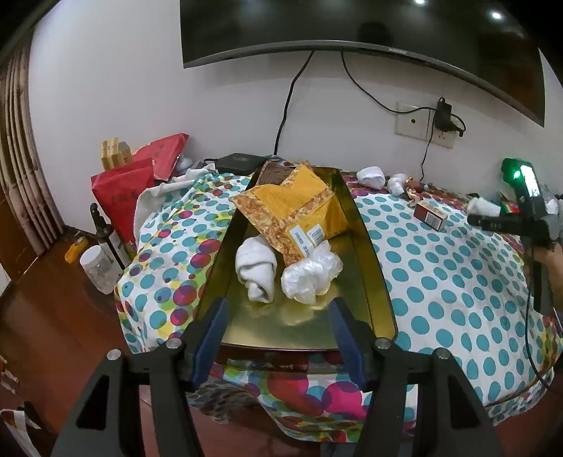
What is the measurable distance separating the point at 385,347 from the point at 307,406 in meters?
0.12

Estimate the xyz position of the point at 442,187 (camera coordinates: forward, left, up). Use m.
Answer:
(0.456, -0.454, 0.153)

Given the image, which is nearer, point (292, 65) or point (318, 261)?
point (318, 261)

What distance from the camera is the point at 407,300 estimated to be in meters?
0.21

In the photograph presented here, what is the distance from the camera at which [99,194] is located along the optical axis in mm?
369

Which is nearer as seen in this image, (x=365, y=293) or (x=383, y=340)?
(x=383, y=340)

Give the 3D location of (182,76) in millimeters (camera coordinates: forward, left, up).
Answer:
(454, 285, 496)

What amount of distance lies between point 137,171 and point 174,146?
0.647ft

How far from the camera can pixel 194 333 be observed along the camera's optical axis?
82mm

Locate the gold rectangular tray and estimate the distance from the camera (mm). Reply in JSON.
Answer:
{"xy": [366, 239], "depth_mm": 222}

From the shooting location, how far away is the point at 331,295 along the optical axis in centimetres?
22.6

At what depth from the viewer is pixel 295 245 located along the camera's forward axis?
0.23 m

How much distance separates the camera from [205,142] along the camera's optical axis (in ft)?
1.92

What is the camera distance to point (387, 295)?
0.16m

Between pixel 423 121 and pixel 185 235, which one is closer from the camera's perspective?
pixel 185 235

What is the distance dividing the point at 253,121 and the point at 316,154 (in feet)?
0.63

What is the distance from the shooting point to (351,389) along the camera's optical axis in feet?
0.48

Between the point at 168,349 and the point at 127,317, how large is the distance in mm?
249
